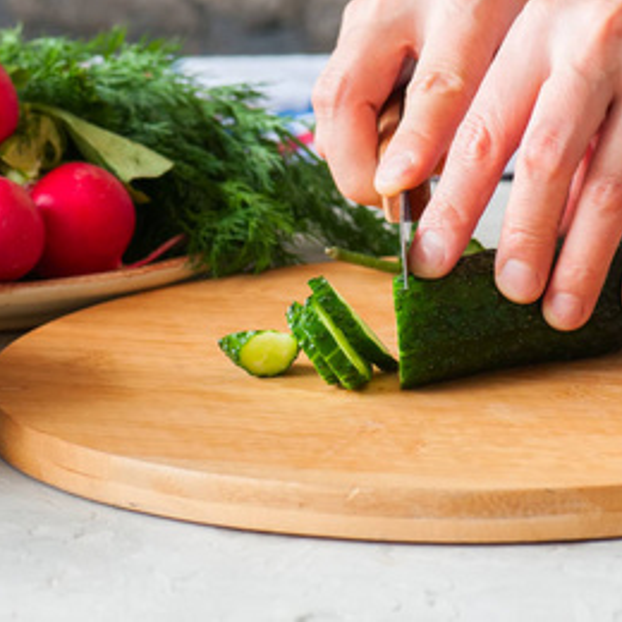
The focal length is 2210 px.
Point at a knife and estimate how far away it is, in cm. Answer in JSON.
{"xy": [403, 199], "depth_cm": 88.8}
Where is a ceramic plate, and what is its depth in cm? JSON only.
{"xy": [39, 297], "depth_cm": 95.8}
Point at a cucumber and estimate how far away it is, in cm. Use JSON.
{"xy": [505, 326], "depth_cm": 86.9}
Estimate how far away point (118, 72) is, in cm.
112.5
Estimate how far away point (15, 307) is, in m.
0.959
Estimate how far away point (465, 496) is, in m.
0.749
